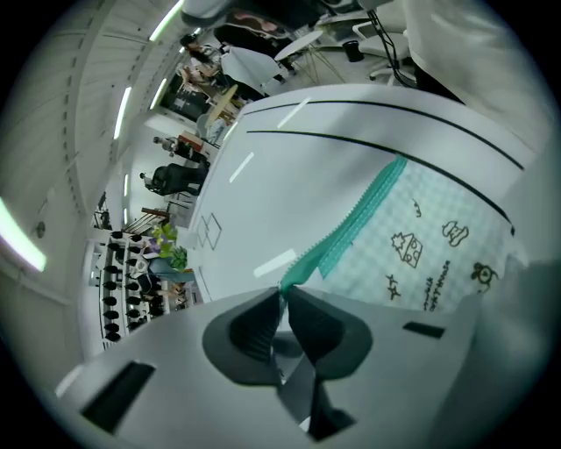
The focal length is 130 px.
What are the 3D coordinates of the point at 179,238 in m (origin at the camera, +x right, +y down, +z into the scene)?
(-0.328, 0.048, 0.361)

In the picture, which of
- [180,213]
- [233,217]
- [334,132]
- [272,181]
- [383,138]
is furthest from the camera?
[180,213]

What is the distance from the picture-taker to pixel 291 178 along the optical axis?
19.5cm

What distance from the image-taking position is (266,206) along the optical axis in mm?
221

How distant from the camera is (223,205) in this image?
1.054ft

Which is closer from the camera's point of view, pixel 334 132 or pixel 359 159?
pixel 359 159

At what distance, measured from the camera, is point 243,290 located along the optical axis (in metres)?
0.23

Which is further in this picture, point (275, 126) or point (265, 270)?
point (275, 126)

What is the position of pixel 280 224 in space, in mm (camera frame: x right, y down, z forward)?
(-1, 0, 195)

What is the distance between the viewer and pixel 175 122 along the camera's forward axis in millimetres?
3549

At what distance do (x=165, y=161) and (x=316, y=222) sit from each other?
5.07 meters

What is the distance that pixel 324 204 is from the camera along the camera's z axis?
156mm

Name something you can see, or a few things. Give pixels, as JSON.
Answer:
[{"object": "teal zipper", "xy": [358, 219]}, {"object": "pouch", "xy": [422, 249]}]

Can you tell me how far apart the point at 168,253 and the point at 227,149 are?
1.255 feet

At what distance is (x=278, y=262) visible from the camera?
0.19 m

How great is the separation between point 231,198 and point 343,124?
0.868ft

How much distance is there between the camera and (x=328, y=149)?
6.37 inches

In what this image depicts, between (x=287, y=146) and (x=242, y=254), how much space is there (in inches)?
8.38
